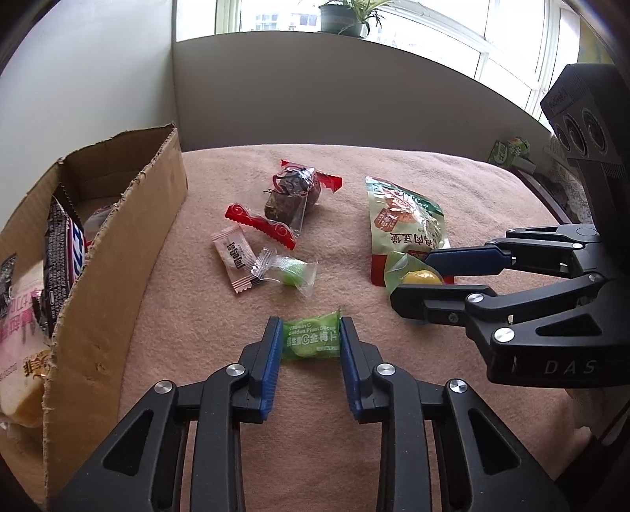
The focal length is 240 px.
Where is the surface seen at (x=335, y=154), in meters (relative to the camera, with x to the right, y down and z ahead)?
(0.029, -0.121, 0.255)

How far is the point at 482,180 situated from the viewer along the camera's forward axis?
0.904 feet

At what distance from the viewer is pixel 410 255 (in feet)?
0.507

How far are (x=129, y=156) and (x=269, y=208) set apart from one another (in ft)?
0.481

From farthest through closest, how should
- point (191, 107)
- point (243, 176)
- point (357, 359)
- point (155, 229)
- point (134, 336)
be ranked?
point (191, 107) > point (243, 176) > point (155, 229) > point (134, 336) > point (357, 359)

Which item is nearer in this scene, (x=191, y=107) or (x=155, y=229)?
(x=155, y=229)

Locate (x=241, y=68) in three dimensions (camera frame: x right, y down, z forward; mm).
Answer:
(-176, -496, 458)

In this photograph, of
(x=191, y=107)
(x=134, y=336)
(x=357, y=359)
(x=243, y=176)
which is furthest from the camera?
(x=191, y=107)

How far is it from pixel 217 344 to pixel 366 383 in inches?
3.20

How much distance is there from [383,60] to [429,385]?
725 mm

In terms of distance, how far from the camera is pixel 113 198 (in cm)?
17.8

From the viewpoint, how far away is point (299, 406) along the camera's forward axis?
10.2 centimetres

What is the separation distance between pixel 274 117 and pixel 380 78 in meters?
0.319

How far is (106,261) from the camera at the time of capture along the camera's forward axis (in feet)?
0.266

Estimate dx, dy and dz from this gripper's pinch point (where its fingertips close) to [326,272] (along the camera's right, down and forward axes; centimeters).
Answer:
(1.0, -2.8, 2.4)

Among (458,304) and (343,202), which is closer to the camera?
(458,304)

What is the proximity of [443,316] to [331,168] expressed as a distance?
0.186 meters

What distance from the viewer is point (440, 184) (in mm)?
244

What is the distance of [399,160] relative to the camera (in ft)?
0.871

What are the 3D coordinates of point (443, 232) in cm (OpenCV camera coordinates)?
(10.9, -2.5, 17.8)

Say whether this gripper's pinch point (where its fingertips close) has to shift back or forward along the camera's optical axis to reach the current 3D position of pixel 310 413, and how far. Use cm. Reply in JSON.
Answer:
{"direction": "back", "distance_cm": 3.0}

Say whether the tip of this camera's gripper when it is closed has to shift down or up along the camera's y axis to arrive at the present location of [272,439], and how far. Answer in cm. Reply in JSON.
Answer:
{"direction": "down", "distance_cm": 4.7}

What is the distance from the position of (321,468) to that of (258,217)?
0.496 feet

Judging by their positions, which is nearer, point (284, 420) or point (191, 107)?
point (284, 420)

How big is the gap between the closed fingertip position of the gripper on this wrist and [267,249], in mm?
56

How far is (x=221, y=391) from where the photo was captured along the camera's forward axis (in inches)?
2.61

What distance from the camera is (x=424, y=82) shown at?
510mm
